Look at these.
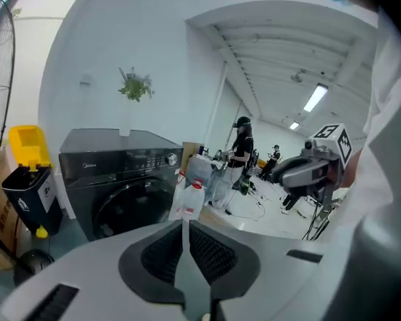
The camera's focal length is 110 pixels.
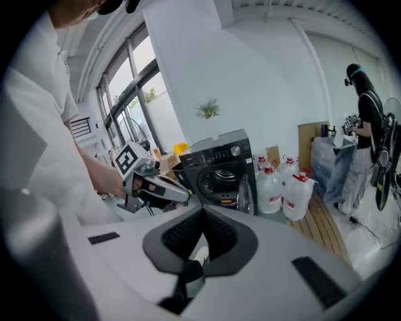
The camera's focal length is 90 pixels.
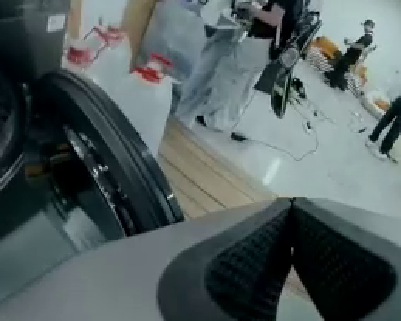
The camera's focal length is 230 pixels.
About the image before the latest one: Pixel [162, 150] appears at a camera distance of 2.21m.
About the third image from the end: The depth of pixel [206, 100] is 1.80m.
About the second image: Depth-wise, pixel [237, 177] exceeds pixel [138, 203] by 0.51m.
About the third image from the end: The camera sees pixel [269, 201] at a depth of 2.81m.
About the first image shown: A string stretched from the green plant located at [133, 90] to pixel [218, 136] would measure 2.52m.
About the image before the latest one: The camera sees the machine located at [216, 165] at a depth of 0.71m.
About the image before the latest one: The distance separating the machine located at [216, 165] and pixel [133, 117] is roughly 2.78m.
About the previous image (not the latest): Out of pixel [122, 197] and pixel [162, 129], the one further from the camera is pixel [162, 129].
